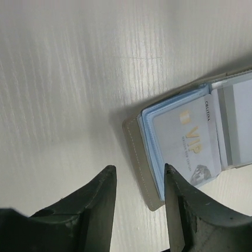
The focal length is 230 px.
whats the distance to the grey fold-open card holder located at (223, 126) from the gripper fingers 3.9 inches, roughly.
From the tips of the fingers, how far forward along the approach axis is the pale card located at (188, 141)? I'd say 1.9 inches.
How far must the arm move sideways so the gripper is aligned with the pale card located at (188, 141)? Roughly 1.7 inches to the right.
